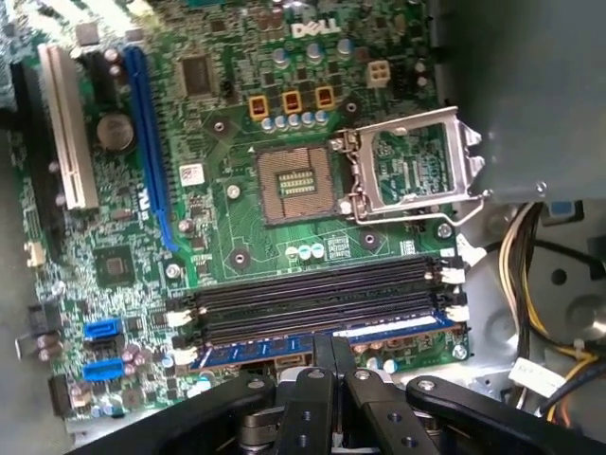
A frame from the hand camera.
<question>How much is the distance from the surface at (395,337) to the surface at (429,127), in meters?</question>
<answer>0.117 m.</answer>
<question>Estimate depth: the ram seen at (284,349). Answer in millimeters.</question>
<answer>195 mm.</answer>
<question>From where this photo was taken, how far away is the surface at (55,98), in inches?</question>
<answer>7.7 in.</answer>
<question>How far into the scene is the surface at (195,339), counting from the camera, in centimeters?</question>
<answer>20.6 cm.</answer>
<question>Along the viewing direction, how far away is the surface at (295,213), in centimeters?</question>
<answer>21.1 cm.</answer>
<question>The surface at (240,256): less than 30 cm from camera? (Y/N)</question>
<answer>Y.</answer>
